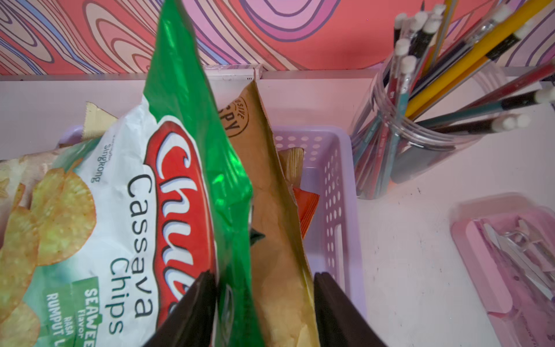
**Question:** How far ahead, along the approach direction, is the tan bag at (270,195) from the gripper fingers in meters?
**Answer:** Estimated 0.064 m.

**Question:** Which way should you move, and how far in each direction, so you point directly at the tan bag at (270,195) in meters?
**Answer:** I'd say 0.000 m left and 0.006 m up.

